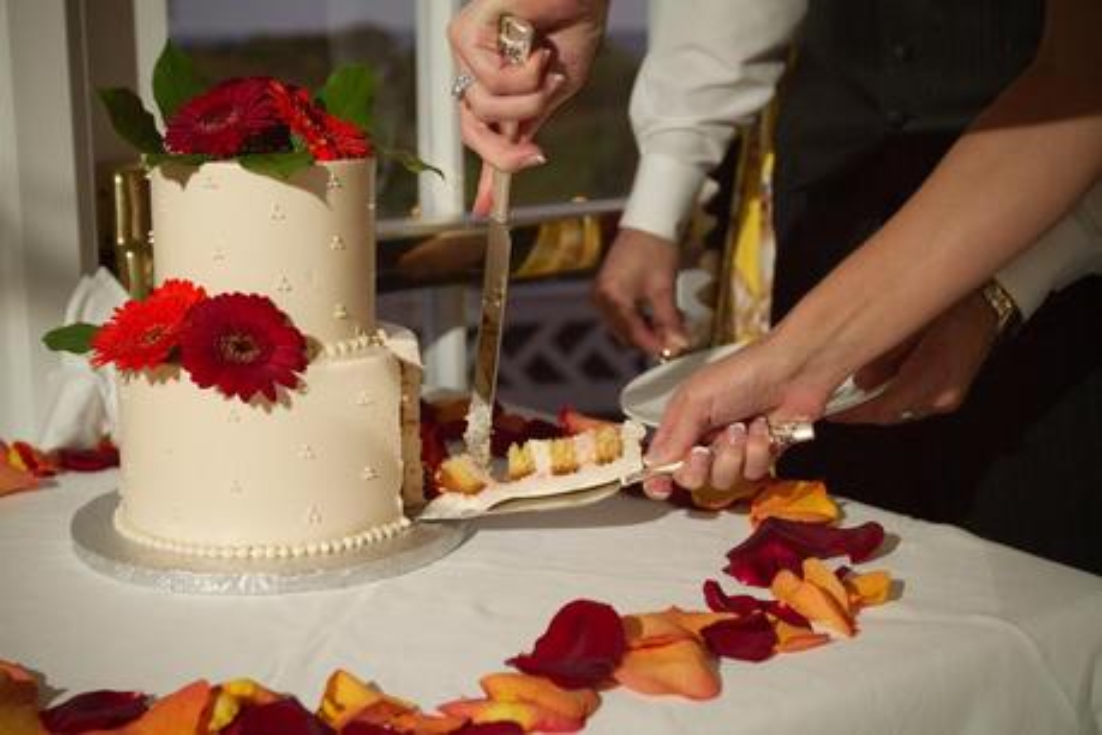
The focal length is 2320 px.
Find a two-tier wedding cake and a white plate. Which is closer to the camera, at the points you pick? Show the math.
Two-tier wedding cake: at (313, 423), depth: about 146.4 cm
White plate: at (678, 371), depth: about 167.0 cm
Comparison: 146.4 < 167.0
Closer to the camera: two-tier wedding cake
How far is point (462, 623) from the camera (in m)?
1.39
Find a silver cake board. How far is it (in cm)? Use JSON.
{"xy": [253, 570], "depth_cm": 144.5}
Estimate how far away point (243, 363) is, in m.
1.44
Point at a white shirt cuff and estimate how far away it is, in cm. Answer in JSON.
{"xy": [661, 195], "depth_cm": 205.8}
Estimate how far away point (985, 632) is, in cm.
136.7
